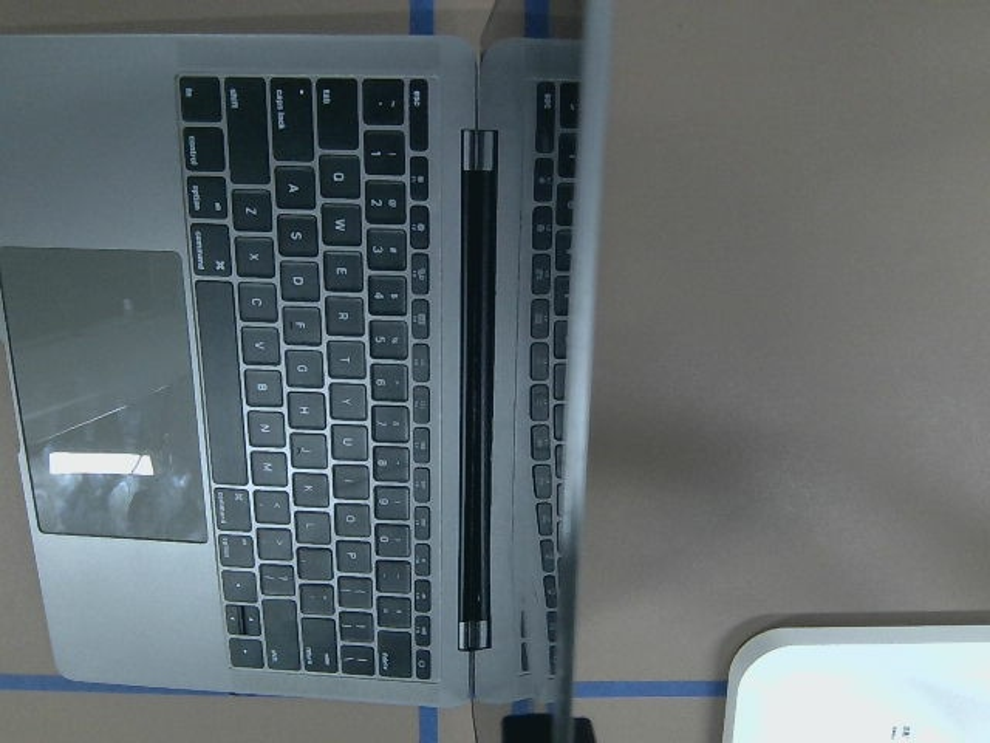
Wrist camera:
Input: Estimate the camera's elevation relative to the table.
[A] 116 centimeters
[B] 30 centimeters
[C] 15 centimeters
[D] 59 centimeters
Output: [B]
